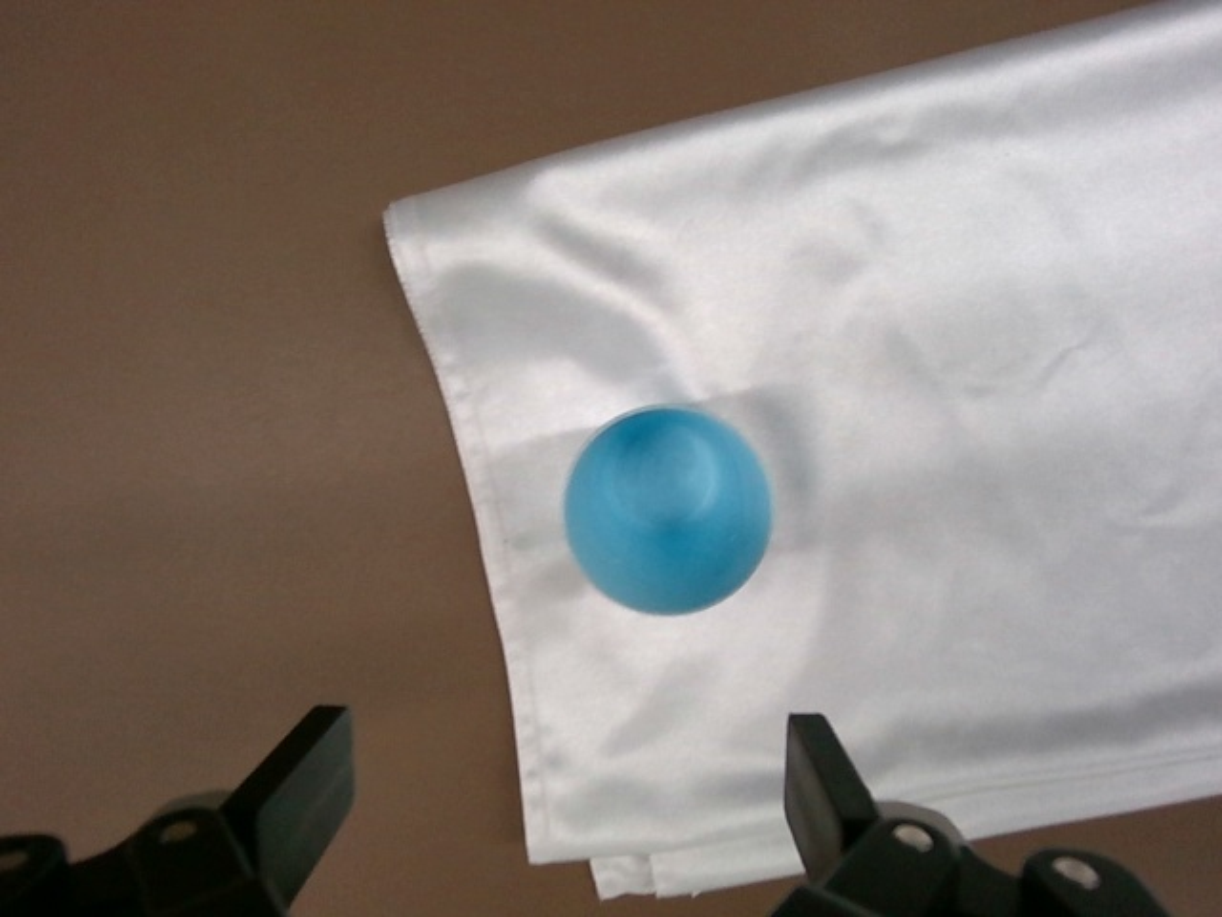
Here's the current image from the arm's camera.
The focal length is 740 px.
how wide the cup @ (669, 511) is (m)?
Approx. 0.075 metres.

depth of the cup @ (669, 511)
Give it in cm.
Approx. 25.8 centimetres.

